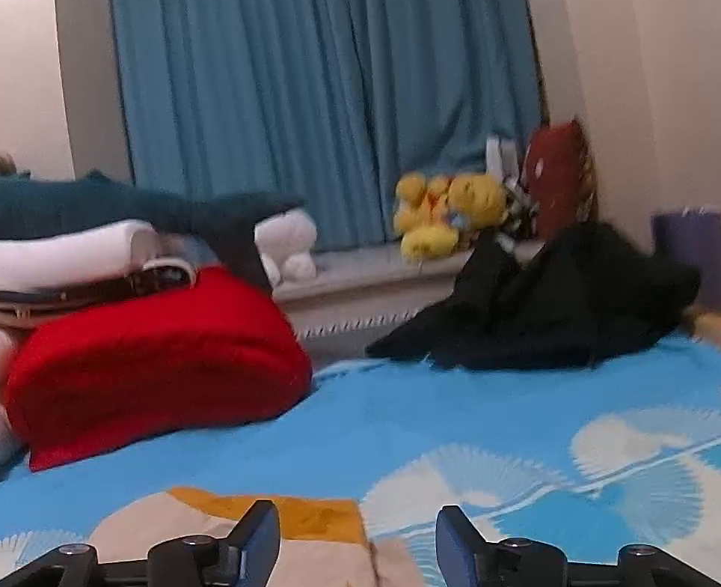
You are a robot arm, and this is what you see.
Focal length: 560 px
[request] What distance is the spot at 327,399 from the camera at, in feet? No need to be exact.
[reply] 3 ft
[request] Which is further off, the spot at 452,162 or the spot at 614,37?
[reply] the spot at 452,162
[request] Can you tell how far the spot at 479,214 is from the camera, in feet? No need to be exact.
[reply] 5 ft
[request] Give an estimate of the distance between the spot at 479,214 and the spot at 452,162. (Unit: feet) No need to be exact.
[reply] 2 ft
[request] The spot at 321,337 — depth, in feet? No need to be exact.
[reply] 5 ft
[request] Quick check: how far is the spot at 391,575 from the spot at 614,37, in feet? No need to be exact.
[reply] 5 ft
